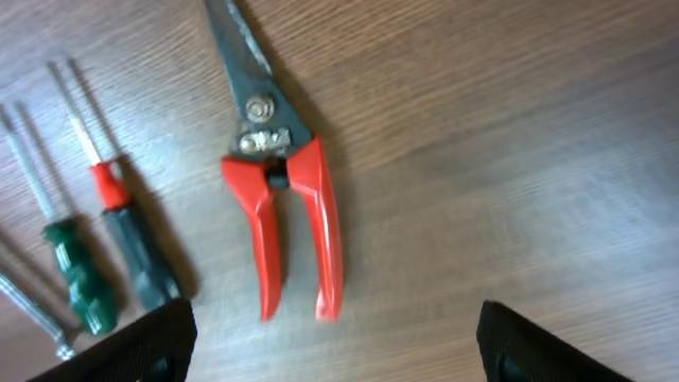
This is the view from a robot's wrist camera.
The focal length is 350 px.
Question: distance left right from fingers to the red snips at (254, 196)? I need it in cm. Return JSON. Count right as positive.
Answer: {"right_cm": -4.0}

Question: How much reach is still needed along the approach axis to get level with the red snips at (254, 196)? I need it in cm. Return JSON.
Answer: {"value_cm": 7.6}

